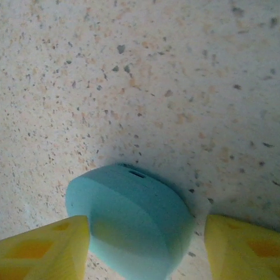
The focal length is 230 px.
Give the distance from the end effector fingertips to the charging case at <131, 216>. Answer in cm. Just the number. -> 1.4
